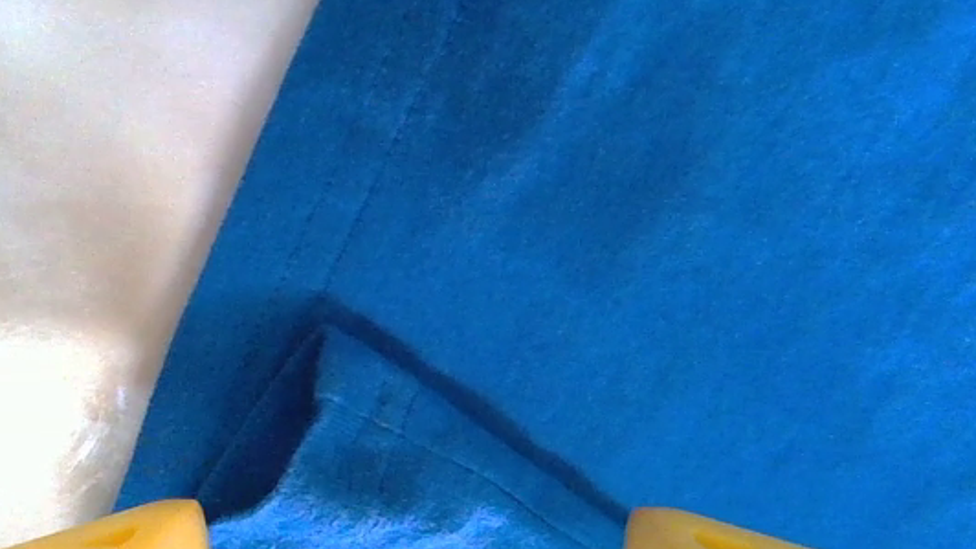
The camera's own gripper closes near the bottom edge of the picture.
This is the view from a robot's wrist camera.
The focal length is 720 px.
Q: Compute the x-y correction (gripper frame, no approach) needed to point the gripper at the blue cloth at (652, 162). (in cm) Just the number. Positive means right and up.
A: [3.8, 3.8]
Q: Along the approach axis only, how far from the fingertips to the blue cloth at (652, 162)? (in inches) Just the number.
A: 1.7
